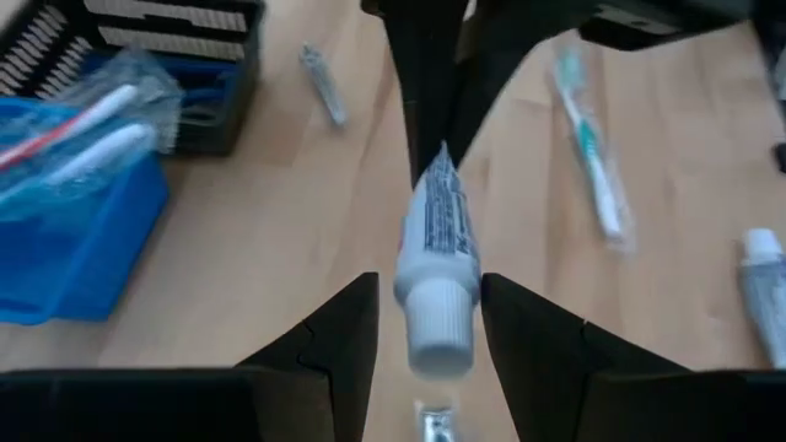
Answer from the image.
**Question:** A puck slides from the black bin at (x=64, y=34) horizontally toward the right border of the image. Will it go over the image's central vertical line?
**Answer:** yes

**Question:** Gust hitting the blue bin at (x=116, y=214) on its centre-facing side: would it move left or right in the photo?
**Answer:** left

